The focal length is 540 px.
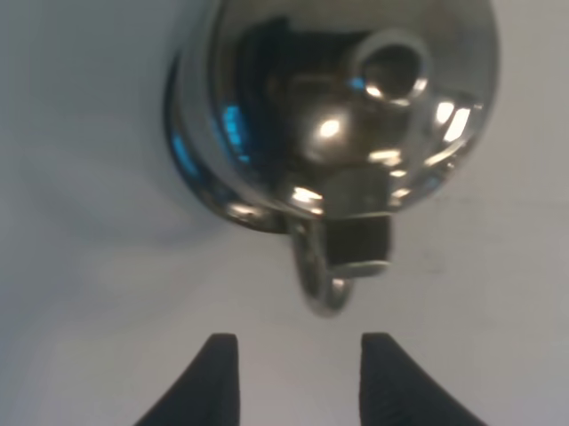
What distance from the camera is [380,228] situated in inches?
5.10

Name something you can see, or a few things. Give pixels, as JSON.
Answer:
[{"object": "teapot", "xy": [347, 106]}]

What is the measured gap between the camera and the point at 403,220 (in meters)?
0.236

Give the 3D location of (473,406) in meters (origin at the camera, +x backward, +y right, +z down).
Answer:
(-0.259, 0.088, 0.090)

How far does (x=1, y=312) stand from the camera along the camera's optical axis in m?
0.218

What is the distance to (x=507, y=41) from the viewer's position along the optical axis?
23.3 centimetres

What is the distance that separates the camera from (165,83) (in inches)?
8.45

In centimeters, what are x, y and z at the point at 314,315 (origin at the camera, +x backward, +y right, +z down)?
(-24.1, 1.1, 4.4)

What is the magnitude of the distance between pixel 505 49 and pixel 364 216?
0.147 metres

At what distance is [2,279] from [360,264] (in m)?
0.157

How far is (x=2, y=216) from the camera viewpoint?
8.38 inches

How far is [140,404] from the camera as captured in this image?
0.767 feet

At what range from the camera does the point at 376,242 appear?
5.10 inches
